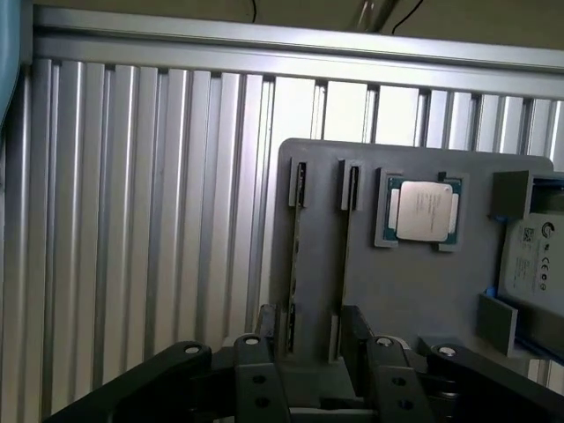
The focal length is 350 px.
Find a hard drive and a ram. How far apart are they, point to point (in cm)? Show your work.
Hard drive: at (538, 265), depth ≈ 22.2 cm
Ram: at (297, 256), depth ≈ 26.0 cm
Offset in the image plane ≈ 15.4 cm
Depth offset = 26.0 - 22.2 = 3.8 cm
Total distance = √(offset in the image plane² + depth offset²) = √(15.4² + 3.8²) = 15.9 cm
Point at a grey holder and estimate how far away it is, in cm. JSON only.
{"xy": [397, 292], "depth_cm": 26.3}
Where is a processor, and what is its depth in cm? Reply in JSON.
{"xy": [423, 212], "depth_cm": 24.7}
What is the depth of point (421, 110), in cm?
26.6
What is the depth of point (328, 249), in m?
0.26
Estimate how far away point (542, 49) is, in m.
0.26
